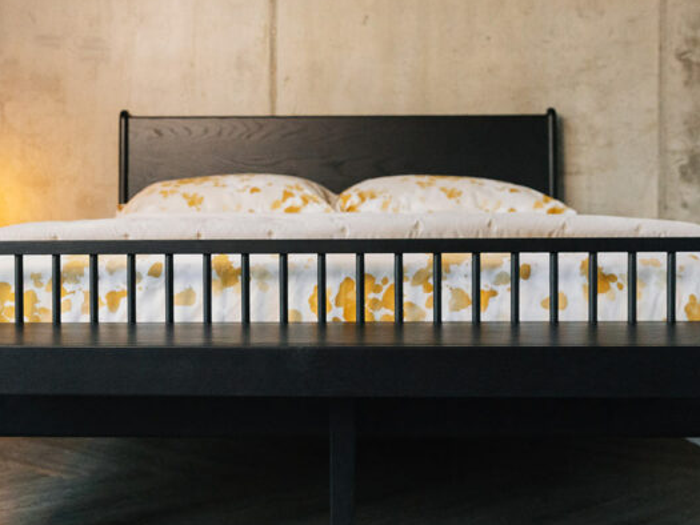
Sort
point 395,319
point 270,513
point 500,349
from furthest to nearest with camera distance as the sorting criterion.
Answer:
point 270,513 → point 395,319 → point 500,349

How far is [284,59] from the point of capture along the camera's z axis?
4536 mm

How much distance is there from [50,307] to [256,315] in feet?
1.42

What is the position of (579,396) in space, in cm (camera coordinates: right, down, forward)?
(35, 21, 162)

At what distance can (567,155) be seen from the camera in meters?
4.53

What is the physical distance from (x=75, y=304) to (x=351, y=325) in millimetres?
636

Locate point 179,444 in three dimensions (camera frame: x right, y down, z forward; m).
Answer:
(-0.54, 0.58, 3.32)

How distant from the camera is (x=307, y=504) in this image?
102 inches

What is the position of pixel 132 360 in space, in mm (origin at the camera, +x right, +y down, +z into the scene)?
(-329, 148, 1580)

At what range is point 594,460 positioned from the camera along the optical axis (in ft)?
10.3

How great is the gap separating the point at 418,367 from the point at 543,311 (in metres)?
0.67

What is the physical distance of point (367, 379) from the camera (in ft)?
5.21

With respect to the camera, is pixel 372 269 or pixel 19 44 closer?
pixel 372 269

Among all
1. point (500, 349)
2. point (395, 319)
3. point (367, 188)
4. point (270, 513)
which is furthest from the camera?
point (367, 188)

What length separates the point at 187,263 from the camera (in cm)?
217

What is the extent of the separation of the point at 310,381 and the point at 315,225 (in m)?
0.97

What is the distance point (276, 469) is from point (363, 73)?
2118 mm

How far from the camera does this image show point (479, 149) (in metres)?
4.43

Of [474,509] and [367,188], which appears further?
[367,188]

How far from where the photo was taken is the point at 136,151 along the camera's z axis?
175 inches

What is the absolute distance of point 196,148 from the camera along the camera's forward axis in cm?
443

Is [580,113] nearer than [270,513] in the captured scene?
No

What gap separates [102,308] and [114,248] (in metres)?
0.26
